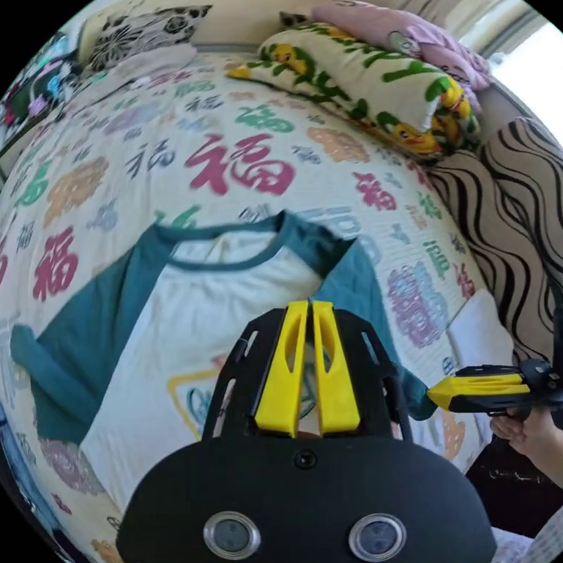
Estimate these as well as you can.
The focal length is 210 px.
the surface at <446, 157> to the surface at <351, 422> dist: 34.8 inches
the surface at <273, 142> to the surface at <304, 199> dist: 7.2 inches
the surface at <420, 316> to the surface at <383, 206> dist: 10.2 inches
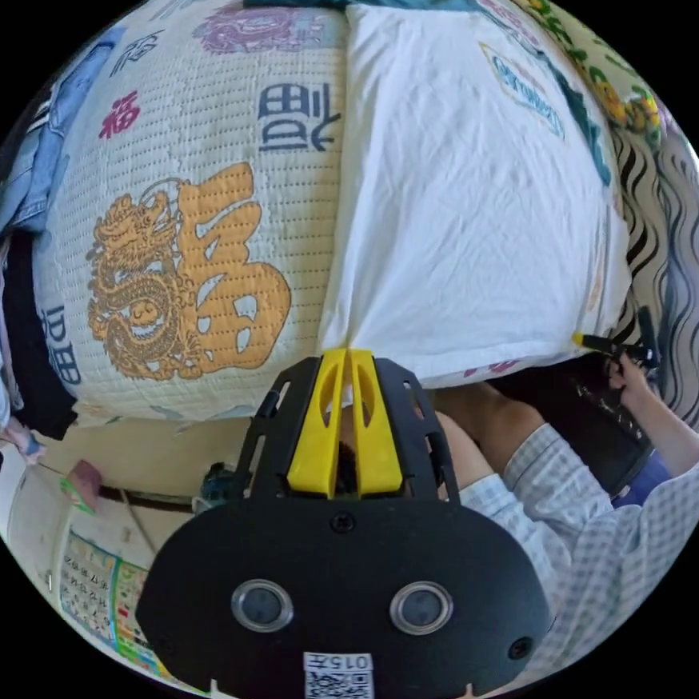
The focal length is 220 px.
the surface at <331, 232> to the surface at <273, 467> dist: 6.1 inches
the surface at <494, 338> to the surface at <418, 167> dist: 8.3 inches
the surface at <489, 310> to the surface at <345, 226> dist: 7.1 inches
